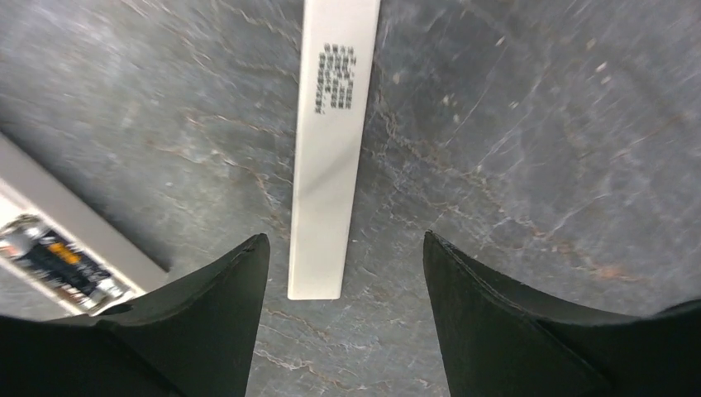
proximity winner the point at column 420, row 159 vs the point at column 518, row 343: The point at column 518, row 343.
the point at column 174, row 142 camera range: 15.1cm.
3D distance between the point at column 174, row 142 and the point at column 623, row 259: 26.9cm.
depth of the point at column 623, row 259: 22.7cm.
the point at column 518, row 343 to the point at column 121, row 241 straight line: 16.4cm.
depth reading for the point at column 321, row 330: 21.0cm.
